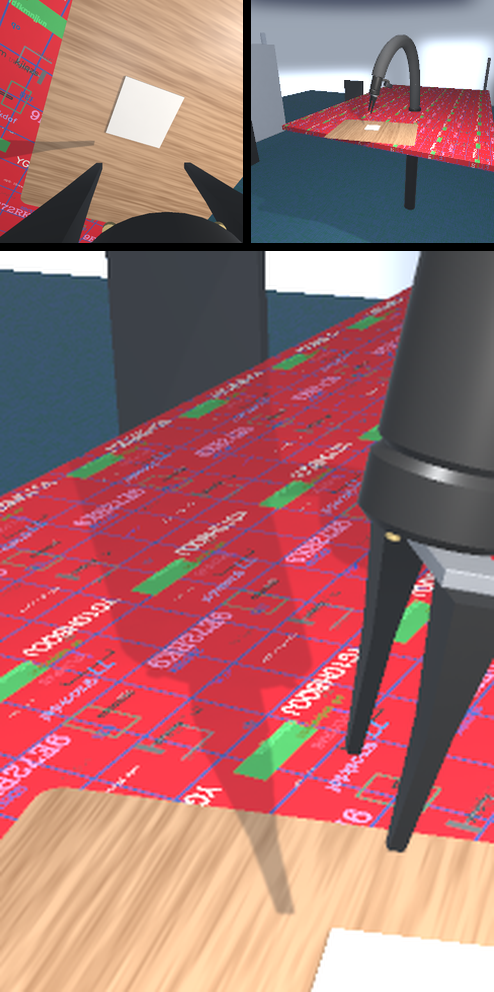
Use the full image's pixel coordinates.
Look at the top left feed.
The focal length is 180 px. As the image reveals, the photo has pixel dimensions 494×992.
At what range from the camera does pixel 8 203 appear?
11.23 inches

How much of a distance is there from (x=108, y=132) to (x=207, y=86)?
0.448ft

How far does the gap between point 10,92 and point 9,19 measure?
76 millimetres

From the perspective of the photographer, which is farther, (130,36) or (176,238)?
(130,36)

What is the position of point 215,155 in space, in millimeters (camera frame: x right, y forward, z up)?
(138, 260, -50)

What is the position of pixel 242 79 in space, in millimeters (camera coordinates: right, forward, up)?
(148, 216, 51)

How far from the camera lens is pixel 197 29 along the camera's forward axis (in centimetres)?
19.3

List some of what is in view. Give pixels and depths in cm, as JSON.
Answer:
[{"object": "tile", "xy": [143, 112], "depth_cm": 22.7}]

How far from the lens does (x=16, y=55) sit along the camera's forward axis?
200mm

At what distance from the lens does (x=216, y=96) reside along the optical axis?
8.80 inches

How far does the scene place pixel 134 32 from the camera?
0.633 ft

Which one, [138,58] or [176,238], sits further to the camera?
[138,58]

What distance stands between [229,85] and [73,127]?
8.01 inches

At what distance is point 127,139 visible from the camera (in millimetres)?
242

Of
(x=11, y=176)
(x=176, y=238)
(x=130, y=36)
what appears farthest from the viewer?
(x=11, y=176)

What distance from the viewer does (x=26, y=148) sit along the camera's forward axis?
0.25 m

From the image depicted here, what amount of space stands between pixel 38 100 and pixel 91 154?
9.6cm

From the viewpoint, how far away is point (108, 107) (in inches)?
8.89
